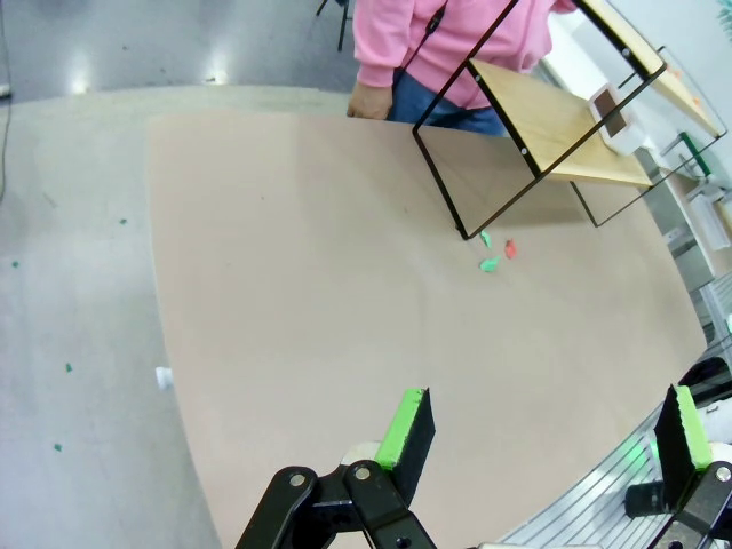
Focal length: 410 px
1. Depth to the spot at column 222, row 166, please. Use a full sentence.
From where the picture was taken, the spot at column 222, row 166 is about 45.8 centimetres away.
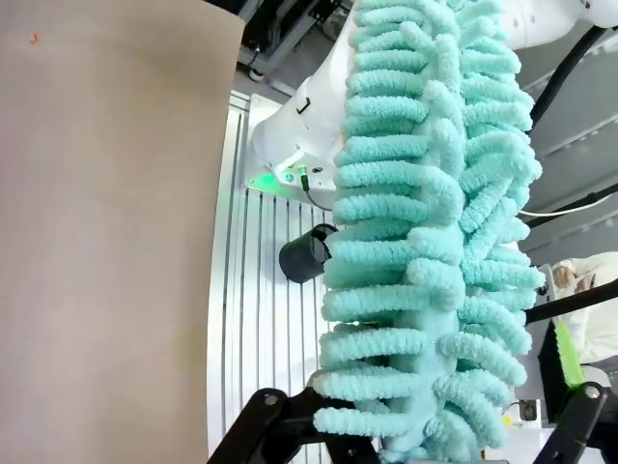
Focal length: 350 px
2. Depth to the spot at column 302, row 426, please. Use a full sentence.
From where the picture was taken, the spot at column 302, row 426 is about 8.7 centimetres away.
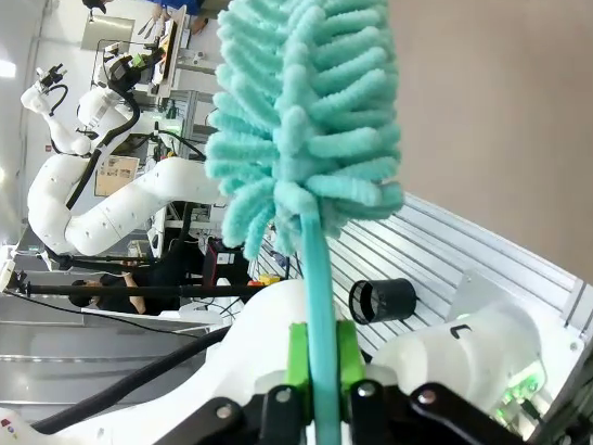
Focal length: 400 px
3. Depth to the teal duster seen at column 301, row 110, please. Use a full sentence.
From where the picture was taken, the teal duster seen at column 301, row 110 is about 12.9 centimetres away.
